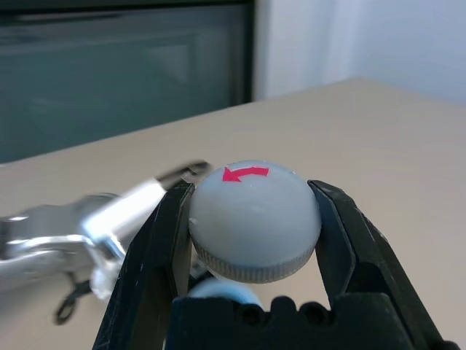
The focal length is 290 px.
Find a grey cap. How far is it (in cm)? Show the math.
Position in the image: (254, 219)
Opposite edges: (188, 222), (320, 222)
Apparent span = 320 - 188 = 132 px
Physical span ~ 4.9 cm
Depth = focal length * physical span / apparent span = 290 * 4.9 / 132 = 10.8 cm
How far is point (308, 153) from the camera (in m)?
0.659
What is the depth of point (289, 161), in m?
0.634
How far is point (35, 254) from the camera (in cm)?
22.2
